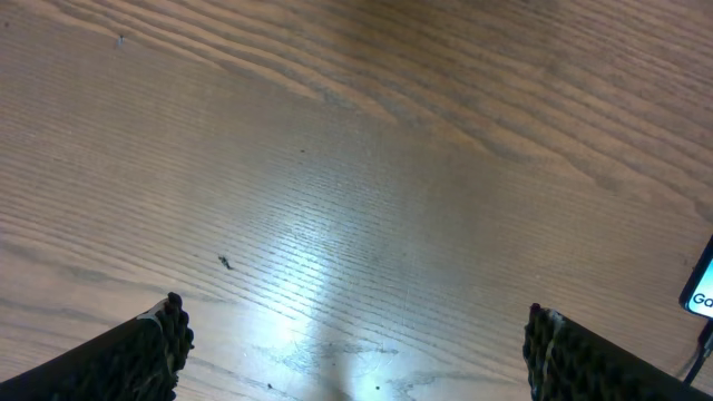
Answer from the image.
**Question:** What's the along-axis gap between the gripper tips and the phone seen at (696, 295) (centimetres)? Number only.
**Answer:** 15.6

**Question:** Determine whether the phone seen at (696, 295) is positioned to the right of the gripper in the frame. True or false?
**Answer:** true

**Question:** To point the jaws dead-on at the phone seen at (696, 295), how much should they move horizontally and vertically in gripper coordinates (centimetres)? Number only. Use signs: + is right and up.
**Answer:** 27.3, -12.4

